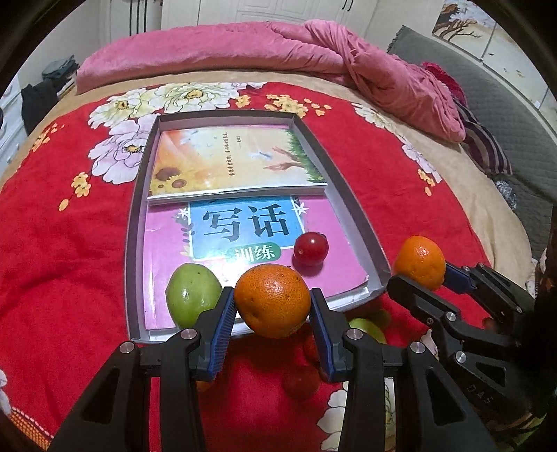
Of the green fruit at pixel x=193, y=297 and the tray at pixel x=132, y=243, the more distant from the viewpoint is the tray.
Of the pair the spot at x=238, y=176 and the spot at x=112, y=333, the one farther out is the spot at x=238, y=176.
The spot at x=241, y=413 sits 0.127 meters from the camera.
Looking through the camera, the spot at x=148, y=184 is about 0.203 meters away.
